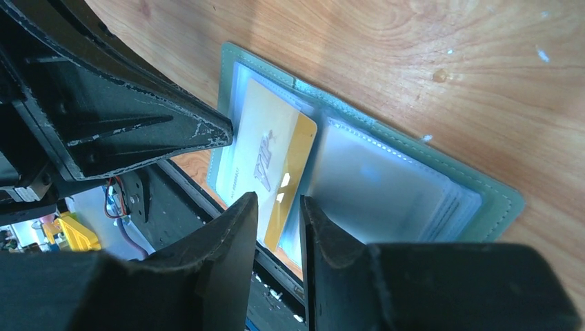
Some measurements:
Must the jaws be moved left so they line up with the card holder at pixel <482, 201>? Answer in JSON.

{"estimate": false}

